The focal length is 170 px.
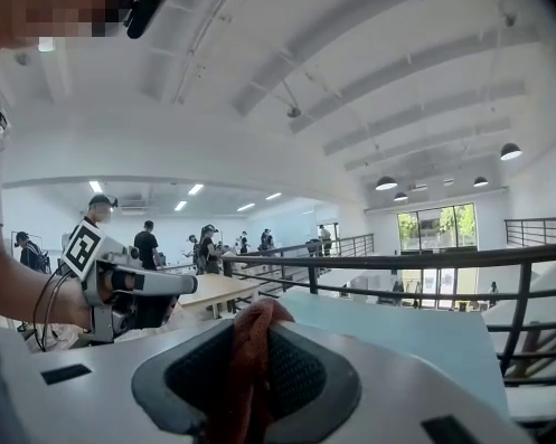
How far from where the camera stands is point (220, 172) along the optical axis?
2568mm

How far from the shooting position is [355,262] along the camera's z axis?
1118 mm

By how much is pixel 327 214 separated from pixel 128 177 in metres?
6.064

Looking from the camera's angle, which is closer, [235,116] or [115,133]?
[115,133]

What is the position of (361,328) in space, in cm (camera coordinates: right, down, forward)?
(42.0, 49.3, 70.1)

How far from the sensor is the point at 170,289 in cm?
16.5

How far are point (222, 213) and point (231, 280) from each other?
16.468 ft

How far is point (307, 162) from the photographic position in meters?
4.433

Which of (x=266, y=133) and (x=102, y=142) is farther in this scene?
(x=266, y=133)

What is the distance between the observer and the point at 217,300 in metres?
1.401

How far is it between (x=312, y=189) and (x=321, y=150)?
1590mm

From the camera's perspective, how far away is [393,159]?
218.10 inches

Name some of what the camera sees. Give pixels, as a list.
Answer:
- cloth (238, 399)

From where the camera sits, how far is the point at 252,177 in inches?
119.28

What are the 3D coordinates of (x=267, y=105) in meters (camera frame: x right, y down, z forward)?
(-0.130, -2.320, 3.075)

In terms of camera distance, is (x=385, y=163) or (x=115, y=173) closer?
(x=115, y=173)

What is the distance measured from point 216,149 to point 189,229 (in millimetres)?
4654

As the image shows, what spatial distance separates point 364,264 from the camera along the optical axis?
1.070m
